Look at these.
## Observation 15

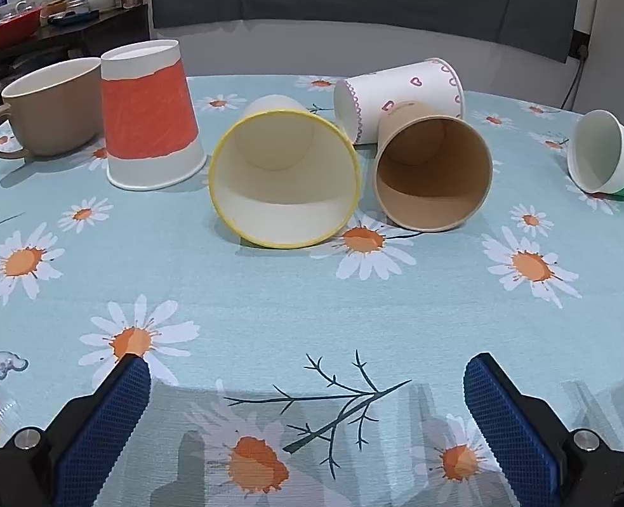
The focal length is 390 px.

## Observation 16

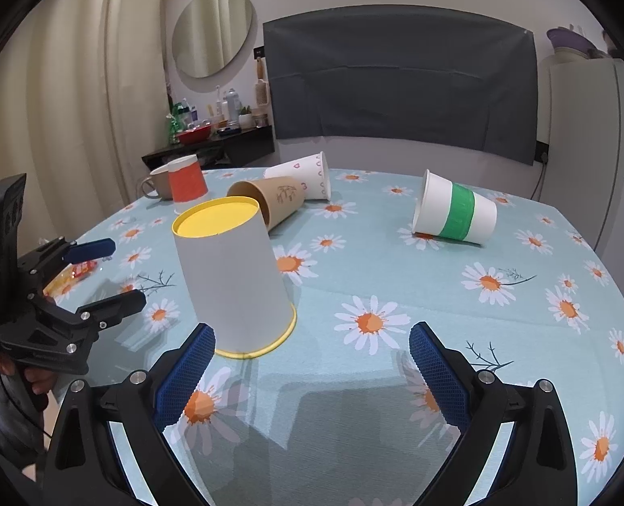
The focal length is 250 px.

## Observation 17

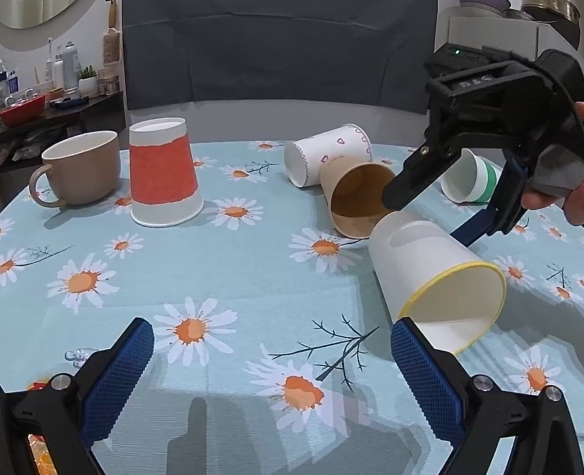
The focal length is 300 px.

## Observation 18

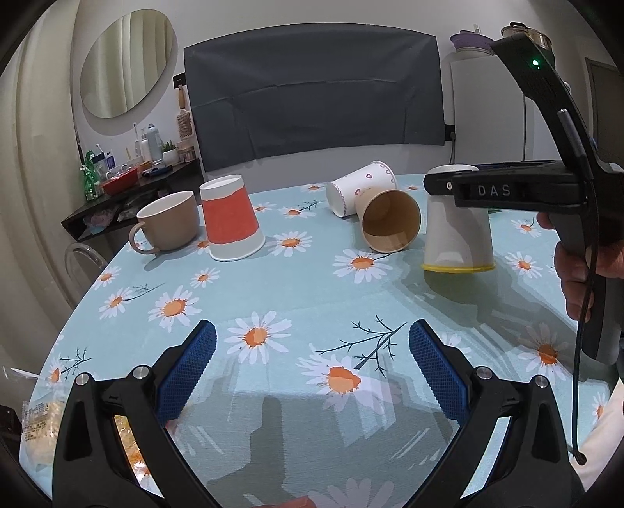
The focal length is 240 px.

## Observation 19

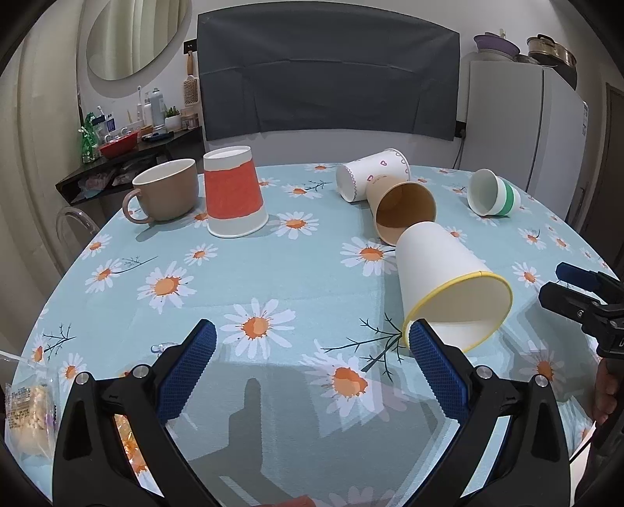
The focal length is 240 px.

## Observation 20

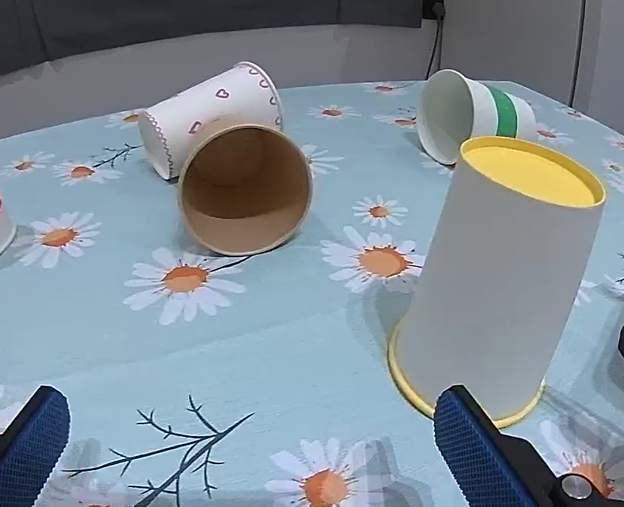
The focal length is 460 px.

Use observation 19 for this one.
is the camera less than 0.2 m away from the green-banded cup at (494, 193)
no

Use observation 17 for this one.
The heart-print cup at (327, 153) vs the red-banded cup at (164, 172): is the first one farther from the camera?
yes

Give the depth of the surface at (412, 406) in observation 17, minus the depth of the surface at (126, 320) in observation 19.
-0.025 m

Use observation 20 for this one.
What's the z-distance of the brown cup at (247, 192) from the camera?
0.288 m

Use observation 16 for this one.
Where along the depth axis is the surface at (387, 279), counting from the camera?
0.213 m

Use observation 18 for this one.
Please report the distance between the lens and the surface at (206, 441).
0.104 m

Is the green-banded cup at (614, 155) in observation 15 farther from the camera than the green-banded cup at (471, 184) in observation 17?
no

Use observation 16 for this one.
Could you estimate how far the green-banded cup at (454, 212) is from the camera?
0.225 m

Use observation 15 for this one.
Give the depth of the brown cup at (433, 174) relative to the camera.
0.263 m

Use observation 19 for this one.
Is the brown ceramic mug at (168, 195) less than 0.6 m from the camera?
yes

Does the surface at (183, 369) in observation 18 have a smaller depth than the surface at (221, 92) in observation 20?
yes

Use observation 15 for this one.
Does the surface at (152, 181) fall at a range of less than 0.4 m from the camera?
yes

